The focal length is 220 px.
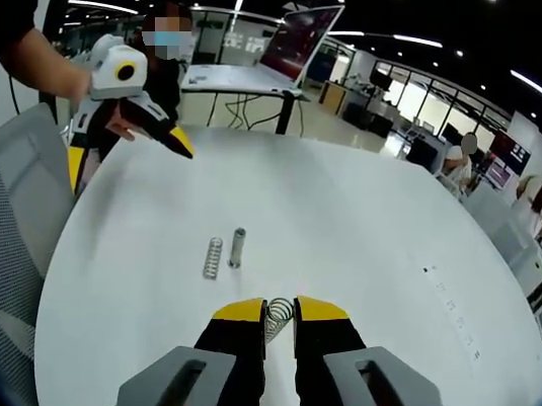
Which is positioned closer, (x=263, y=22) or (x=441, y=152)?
(x=441, y=152)

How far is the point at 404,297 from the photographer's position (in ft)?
0.838

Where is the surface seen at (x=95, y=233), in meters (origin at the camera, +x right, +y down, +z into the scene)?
(-0.232, 0.039, 0.212)

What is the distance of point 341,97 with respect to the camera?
4.332 m

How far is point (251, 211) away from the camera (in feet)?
1.075

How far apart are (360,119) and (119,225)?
5.174m

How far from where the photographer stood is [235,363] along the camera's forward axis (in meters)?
0.051

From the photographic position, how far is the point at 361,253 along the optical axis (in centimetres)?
31.1

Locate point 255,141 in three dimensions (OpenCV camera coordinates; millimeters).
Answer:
(-40, -161, 543)

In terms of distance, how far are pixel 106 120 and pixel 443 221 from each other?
2.686 feet

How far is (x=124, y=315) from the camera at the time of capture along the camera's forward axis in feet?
0.509

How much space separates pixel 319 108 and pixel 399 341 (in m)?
5.114

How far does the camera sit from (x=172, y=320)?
0.171m

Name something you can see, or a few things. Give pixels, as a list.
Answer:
- spring [281, 318]
- grey mesh chair [1, 261]

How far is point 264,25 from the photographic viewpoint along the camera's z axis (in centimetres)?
409.4

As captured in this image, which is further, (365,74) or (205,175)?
(365,74)

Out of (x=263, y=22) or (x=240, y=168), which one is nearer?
(x=240, y=168)
